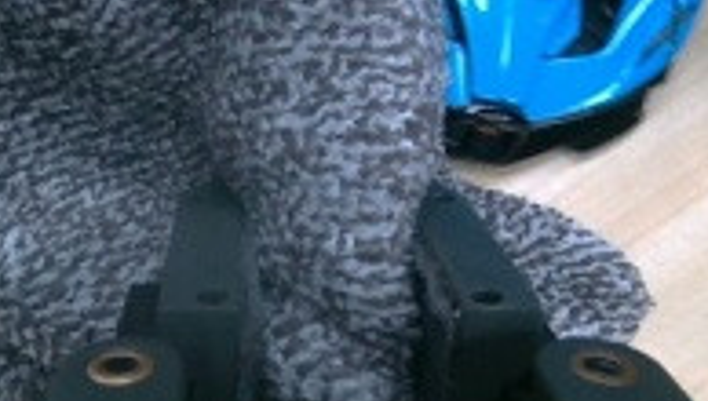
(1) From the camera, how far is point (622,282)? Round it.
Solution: Around 10 cm.
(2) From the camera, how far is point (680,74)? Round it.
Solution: Around 17 cm.
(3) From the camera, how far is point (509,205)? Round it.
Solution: Around 10 cm.
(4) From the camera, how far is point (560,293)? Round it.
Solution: Around 10 cm.
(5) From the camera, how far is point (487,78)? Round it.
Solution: Around 13 cm.
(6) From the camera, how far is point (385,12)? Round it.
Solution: Around 8 cm.
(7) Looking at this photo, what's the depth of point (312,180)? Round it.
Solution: Around 8 cm.
